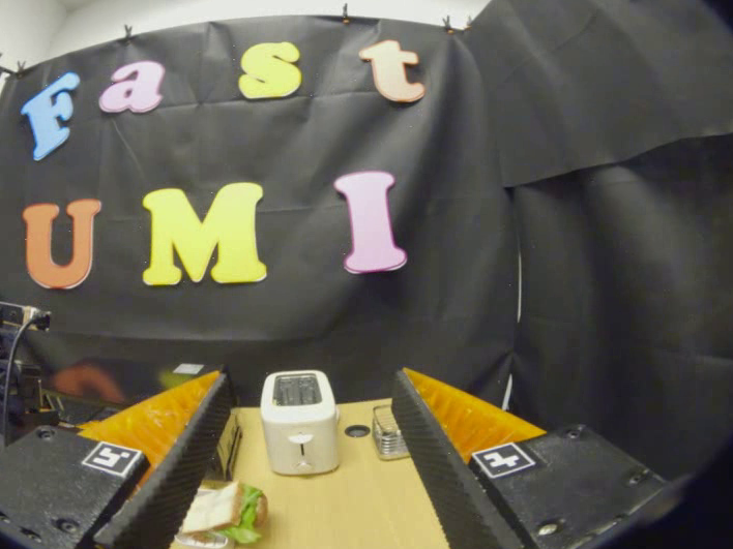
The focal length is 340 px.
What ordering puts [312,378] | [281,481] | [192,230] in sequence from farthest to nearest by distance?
[192,230] → [312,378] → [281,481]

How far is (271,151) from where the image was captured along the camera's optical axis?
835mm

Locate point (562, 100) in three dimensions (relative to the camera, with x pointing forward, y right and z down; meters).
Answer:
(0.603, 0.512, -0.450)

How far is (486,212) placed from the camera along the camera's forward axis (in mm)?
927

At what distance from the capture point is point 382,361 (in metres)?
0.91

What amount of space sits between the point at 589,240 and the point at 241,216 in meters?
0.87

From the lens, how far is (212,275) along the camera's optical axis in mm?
810

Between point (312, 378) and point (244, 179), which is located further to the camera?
point (244, 179)

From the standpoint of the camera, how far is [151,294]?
0.78 m

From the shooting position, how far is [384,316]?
90.2 centimetres

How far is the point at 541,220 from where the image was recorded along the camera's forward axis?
0.79m

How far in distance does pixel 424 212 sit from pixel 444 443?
2.861ft

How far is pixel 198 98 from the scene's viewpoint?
774 millimetres

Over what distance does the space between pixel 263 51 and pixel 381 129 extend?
495 millimetres

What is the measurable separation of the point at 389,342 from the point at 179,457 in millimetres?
857

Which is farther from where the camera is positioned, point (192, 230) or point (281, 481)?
point (192, 230)

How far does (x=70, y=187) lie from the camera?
689 mm

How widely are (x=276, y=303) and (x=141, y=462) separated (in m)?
0.81

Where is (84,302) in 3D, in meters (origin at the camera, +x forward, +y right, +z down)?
(0.716, -0.811, 0.118)

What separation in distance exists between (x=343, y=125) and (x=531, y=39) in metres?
0.65

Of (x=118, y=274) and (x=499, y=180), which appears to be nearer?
(x=118, y=274)

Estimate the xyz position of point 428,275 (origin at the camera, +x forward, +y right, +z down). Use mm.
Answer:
(917, 172, 5)

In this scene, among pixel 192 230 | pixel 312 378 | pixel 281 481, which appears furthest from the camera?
pixel 192 230
